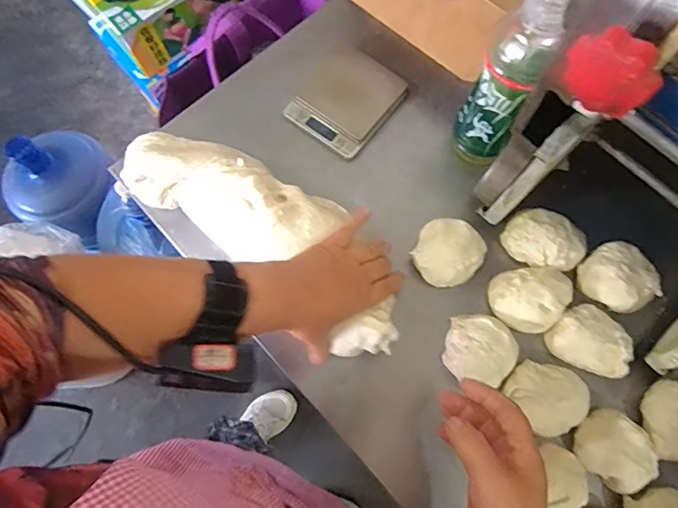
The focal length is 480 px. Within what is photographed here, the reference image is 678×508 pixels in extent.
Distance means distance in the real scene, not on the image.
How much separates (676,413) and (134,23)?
2.972ft

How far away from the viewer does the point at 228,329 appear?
382 mm

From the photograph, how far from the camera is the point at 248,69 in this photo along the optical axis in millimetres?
608

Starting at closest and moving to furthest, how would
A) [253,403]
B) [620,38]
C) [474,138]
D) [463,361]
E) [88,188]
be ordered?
1. [620,38]
2. [463,361]
3. [474,138]
4. [88,188]
5. [253,403]

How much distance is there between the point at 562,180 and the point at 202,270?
0.42m

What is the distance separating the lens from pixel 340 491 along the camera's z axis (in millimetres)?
1199

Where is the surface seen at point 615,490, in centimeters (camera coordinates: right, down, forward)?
(26.1, 22.3, 45.2)

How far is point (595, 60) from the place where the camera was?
0.781 ft

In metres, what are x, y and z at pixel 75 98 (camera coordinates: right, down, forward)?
(-0.853, -0.505, 1.549)

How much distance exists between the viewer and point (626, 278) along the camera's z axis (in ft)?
1.60

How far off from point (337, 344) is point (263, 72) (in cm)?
36.0

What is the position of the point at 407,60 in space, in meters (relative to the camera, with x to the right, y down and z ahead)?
(0.086, -0.244, 0.604)

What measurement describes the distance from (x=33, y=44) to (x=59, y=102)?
25.1 cm

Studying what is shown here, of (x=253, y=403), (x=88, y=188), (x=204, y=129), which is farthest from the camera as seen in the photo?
(x=253, y=403)

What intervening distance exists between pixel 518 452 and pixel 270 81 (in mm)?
498

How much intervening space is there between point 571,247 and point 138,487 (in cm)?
45.6

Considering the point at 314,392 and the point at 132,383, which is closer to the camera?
the point at 314,392

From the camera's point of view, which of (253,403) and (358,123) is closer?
(358,123)

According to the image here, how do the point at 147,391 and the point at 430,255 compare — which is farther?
the point at 147,391

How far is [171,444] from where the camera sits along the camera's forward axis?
1.729 feet

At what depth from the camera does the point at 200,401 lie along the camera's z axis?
1237 mm

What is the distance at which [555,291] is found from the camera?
49.1 centimetres

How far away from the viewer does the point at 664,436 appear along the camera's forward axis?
0.46 m
